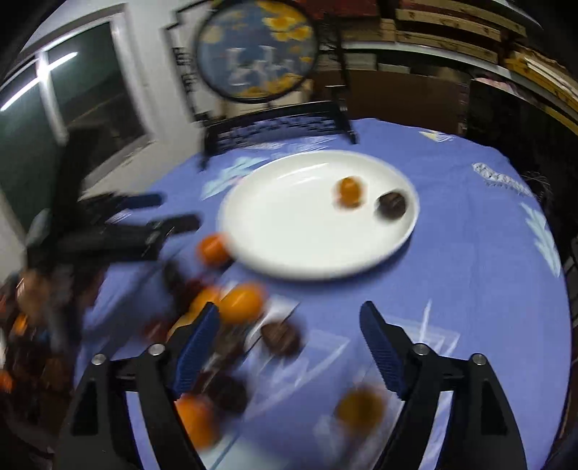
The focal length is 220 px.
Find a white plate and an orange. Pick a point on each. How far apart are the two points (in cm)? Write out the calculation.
White plate: pixel (281, 222), depth: about 29.1 cm
Orange: pixel (241, 306), depth: about 18.9 cm
Difference in the image plane: about 8.9 cm
Depth difference = 29.1 - 18.9 = 10.2 cm
Total distance = sqrt(difference in the image plane^2 + depth difference^2) = sqrt(8.9^2 + 10.2^2) = 13.5 cm
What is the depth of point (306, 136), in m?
0.530
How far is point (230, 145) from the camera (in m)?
0.539
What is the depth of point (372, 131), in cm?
49.6
